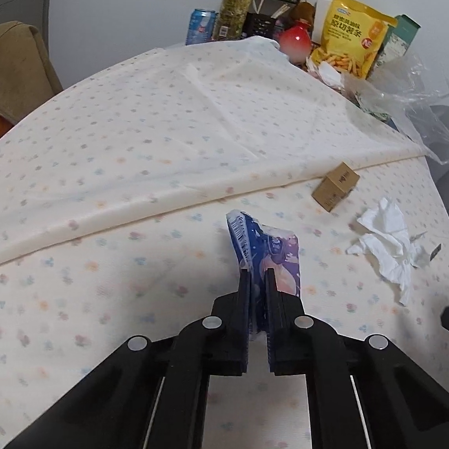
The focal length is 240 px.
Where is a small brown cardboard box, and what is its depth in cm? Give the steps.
Pixel: (338, 182)
Edge pixels: (325, 177), (346, 196)
Size in the image = √((346 - 325)² + (196 - 177)²) = 28 px
Real size ≈ 2.7 cm
Distance = focal length × real size / size in the image = 240 × 2.7 / 28 = 23.1 cm
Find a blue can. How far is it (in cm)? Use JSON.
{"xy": [201, 19], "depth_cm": 43.2}
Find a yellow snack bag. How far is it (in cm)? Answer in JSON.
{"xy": [354, 30], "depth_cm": 50.6}
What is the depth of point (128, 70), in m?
0.332
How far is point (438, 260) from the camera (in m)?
0.247
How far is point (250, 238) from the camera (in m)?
0.129
